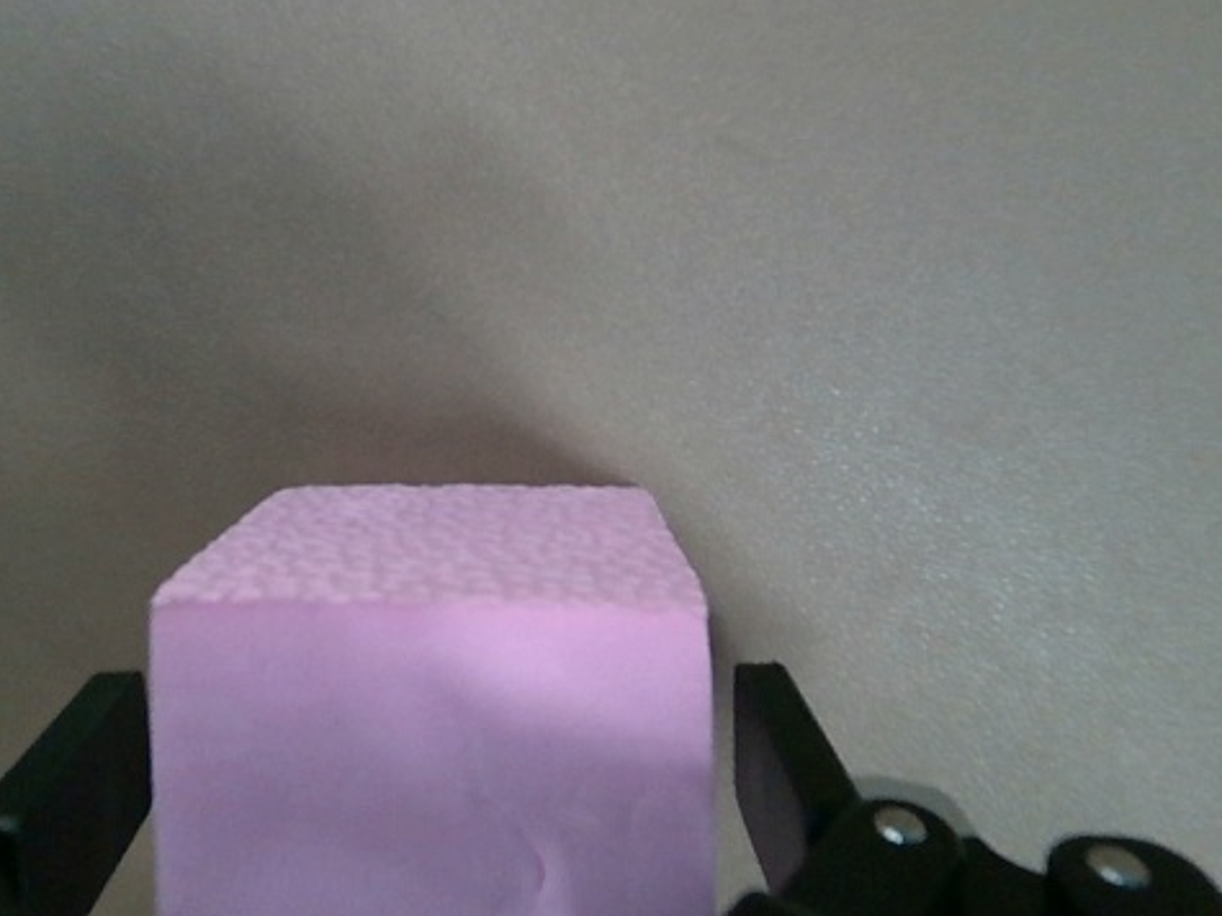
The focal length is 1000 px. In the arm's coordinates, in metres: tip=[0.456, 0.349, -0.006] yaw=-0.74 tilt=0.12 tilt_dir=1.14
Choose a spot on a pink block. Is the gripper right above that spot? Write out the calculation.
Pink block: at (433, 696)
Going straight down, the gripper lands at: (445, 682)
Error right in the picture ≈ 0.004 m
Error up in the picture ≈ 0.020 m
Picture right, in the arm's axes = (cos(yaw), sin(yaw)) = (cos(-0.74), sin(-0.74)) = (0.738, -0.674)
Picture up, in the arm's axes = (-sin(yaw), cos(yaw)) = (0.674, 0.738)
Move = error right × picture right + error up × picture up = 0.004 × (0.738, -0.674) + 0.020 × (0.674, 0.738) = (0.016, 0.012) m
Goal = tip + move = (0.456, 0.349) + (0.016, 0.012) = (0.472, 0.361) m
Length of the move = √(0.016² + 0.012²) = 0.02000 m
Lined up (within 0.02 m)? 0.02000 ≥ 0.02, so no
